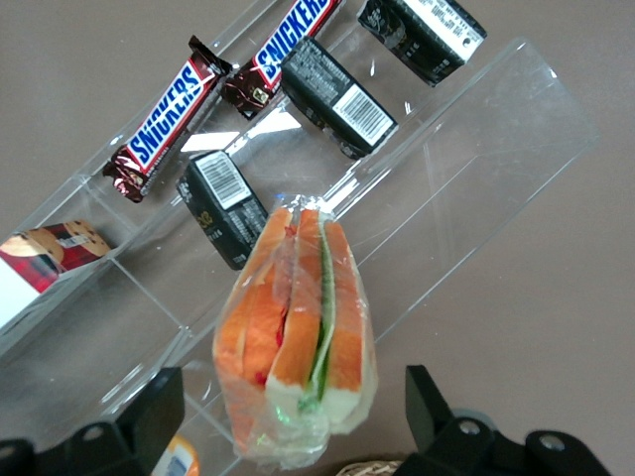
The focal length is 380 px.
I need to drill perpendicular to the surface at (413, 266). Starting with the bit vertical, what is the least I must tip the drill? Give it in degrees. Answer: 0 deg
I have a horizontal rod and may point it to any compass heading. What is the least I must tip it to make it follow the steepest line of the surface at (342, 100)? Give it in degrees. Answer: 3 deg
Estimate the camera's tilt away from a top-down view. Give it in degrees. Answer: 7 deg
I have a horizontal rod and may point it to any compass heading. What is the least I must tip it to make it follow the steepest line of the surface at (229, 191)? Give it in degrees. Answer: 24 deg
